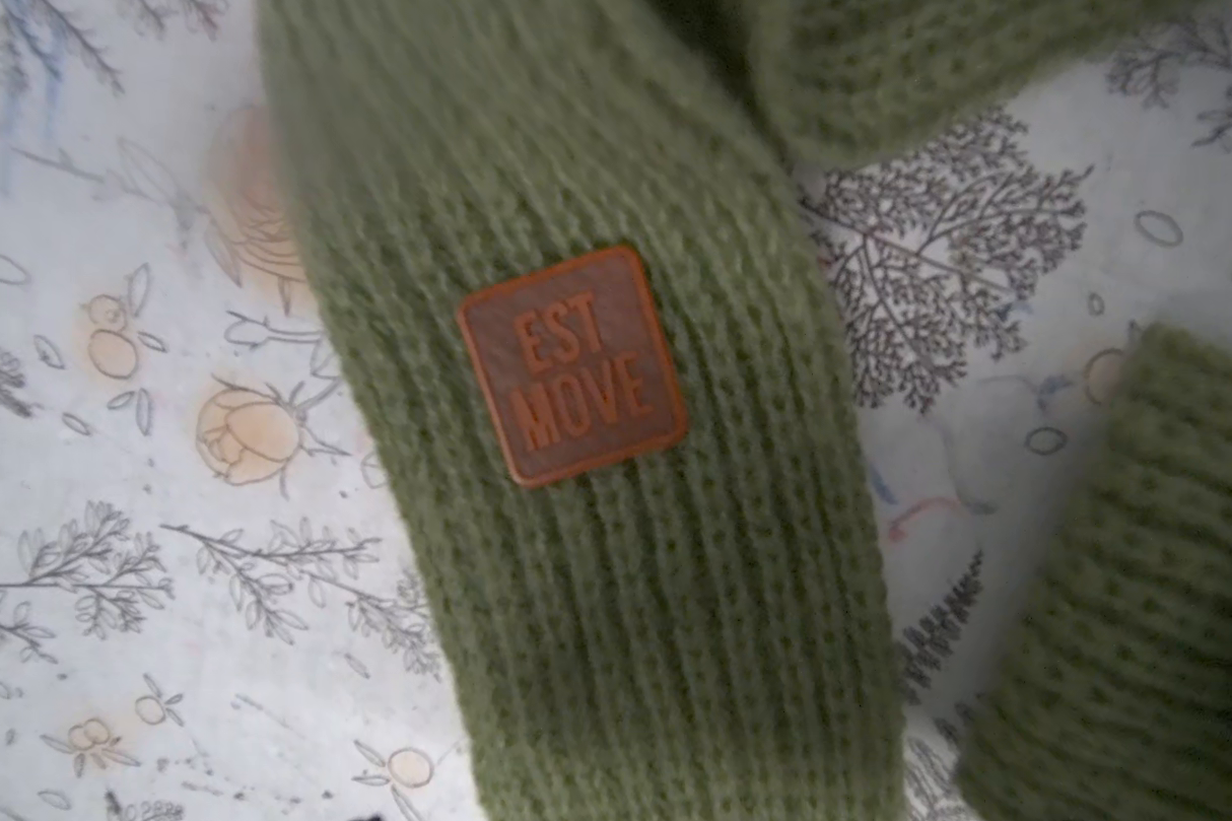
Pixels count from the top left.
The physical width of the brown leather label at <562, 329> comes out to 1.1 in.
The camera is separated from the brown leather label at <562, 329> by 4.0 in.
